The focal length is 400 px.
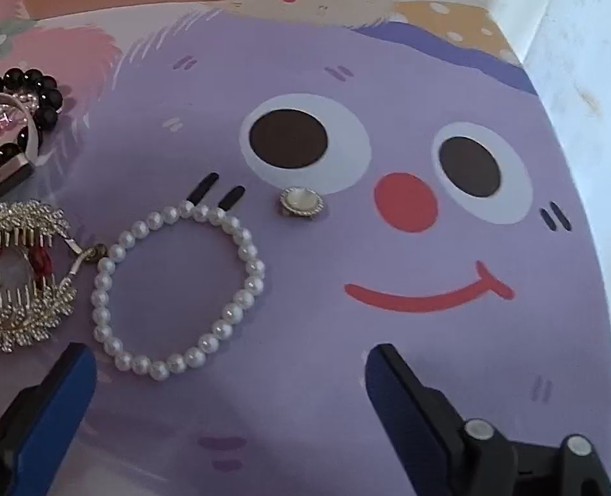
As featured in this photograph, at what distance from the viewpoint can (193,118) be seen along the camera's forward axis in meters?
0.196

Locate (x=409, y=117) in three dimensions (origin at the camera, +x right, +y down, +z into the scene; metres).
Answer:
(0.062, -0.073, 0.213)

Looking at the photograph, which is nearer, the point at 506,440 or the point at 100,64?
the point at 506,440

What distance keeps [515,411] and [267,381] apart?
4.49 inches

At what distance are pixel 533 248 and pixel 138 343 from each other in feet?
0.646

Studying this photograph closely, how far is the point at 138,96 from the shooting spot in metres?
0.200

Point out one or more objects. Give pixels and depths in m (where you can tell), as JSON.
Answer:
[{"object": "rhinestone leaf brooch", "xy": [17, 274], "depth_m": 0.146}, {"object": "pearl earring", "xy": [301, 201], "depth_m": 0.175}, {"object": "white pearl bracelet", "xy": [178, 293]}]

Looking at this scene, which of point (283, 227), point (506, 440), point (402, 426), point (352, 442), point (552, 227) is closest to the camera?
point (506, 440)

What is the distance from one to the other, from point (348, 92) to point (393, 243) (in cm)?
9.6

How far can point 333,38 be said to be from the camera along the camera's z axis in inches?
9.41

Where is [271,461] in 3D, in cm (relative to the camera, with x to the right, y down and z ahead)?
(-1.0, 8.0, 13.2)

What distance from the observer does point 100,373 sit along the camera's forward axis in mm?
136

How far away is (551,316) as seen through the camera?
0.171m

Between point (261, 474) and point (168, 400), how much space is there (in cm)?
4.6

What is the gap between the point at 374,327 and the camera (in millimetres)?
159

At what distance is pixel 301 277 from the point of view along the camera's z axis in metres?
0.165

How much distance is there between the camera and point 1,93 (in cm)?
18.0
